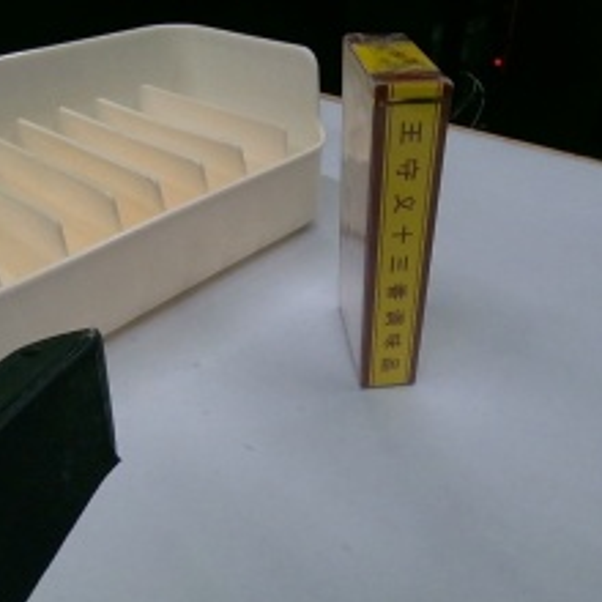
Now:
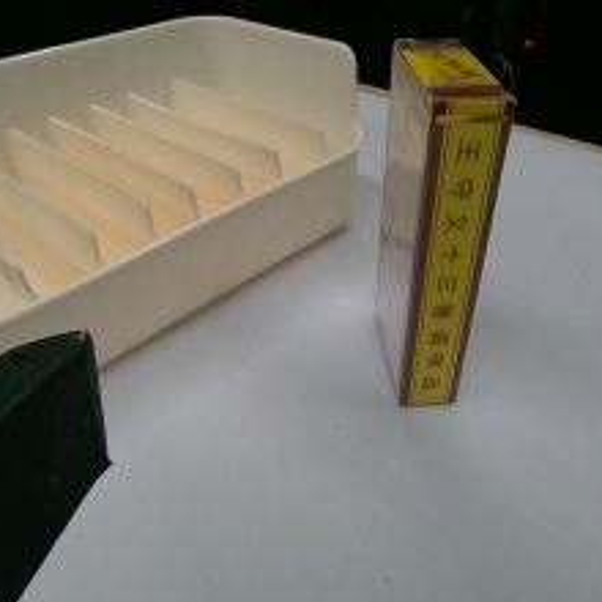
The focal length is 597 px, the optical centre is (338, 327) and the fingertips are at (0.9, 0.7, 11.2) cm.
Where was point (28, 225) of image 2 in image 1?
out of view
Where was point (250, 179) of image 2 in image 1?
[215, 175]
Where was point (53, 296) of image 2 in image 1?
[18, 283]
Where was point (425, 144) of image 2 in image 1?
[370, 128]
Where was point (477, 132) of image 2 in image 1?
[418, 114]
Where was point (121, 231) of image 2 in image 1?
[87, 223]
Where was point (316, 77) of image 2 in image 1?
[279, 81]
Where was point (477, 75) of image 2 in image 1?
[419, 63]
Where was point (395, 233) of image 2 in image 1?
[352, 224]
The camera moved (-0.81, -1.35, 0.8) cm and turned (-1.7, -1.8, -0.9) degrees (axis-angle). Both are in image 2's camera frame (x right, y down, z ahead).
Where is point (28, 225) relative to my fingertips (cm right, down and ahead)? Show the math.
In image 1: out of view, so can't triangulate
Depth by eye ~ 25.6 cm
Right of the camera = (x - centre x) * depth / focal length = (28 - 338) * 25.6 / 597 = -13.3 cm
Down from the camera = (y - centre y) * depth / focal length = (225 - 327) * 25.6 / 597 = -4.4 cm
From the fingertips = (right, down, depth) - fingertips = (-13.3, -4.4, 25.6) - (0.9, 0.7, 11.2) = (-14.2, -5.1, 14.4) cm
Between the fingers? no
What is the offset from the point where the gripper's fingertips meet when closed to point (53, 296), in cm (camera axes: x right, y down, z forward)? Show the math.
In image 1: (18, 283)
Lens distortion: small
With the camera's turn undone = (18, 283) rotated by (1.7, 1.8, 0.9) degrees = (42, 261)
Shift in y = 261 - 296 = -35 px
Pixels from centre = 261 - 327 = -66 px
Depth = (focal length * move down - pixels from centre * move ahead) / shift = (597 * (-1.35) - (-66) * 0.8) / (-35) = (-805.95 - (-52.8)) / (-35) = -753.15 / (-35) = 21.5 cm
Right of the camera = (x - centre x) * depth / focal length = (53 - 338) * 21.5 / 597 = -10.3 cm
Down from the camera = (y - centre y) * depth / focal length = (296 - 327) * 21.5 / 597 = -1.1 cm
From the fingertips = (right, down, depth) - fingertips = (-10.3, -1.1, 21.5) - (0.9, 0.7, 11.2) = (-11.2, -1.8, 10.3) cm
Between the fingers? no
